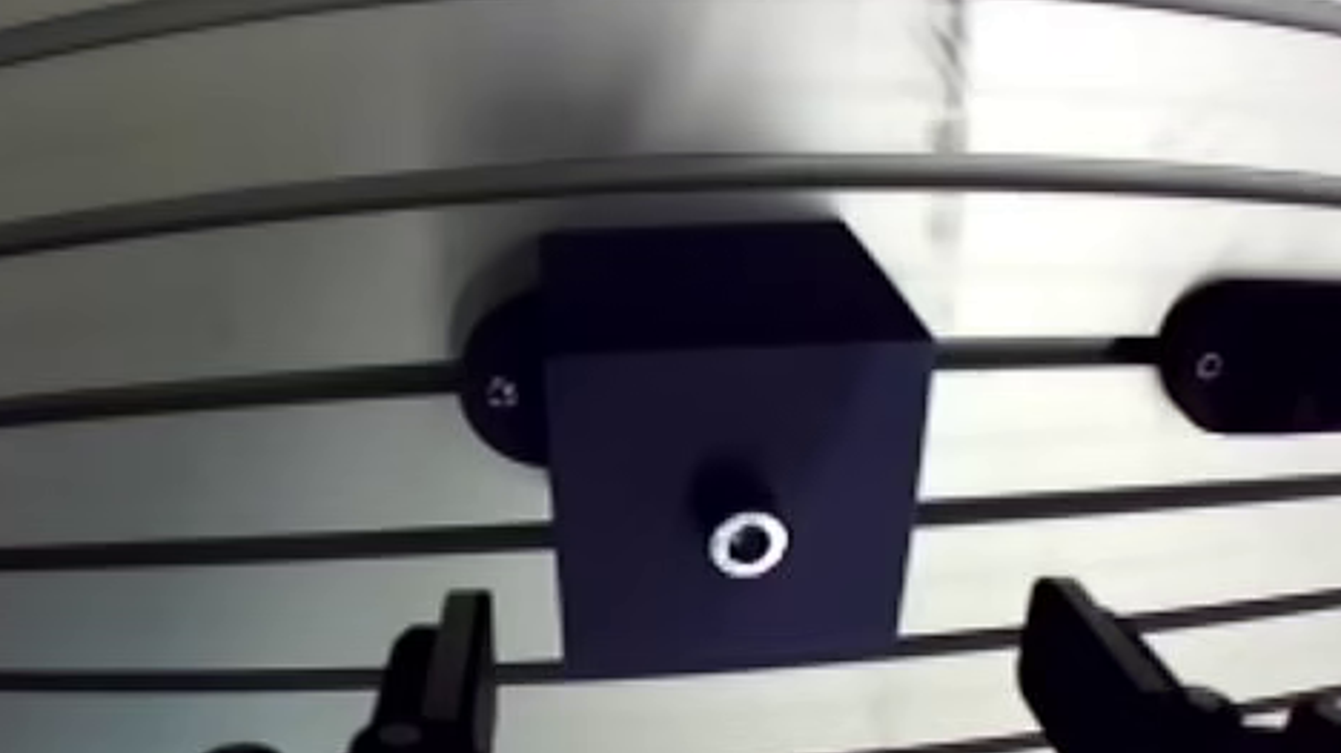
How far does the low black holder near <1296, 356> lie from the point of view of this shot, in cm? -> 24.8
Planning a pinch grasp: is the dark block near <740, 342> narrower than the 14 cm finger gap? -> yes
How far is the dark block near <740, 342> from where the picture was taken, in cm? -> 20.2
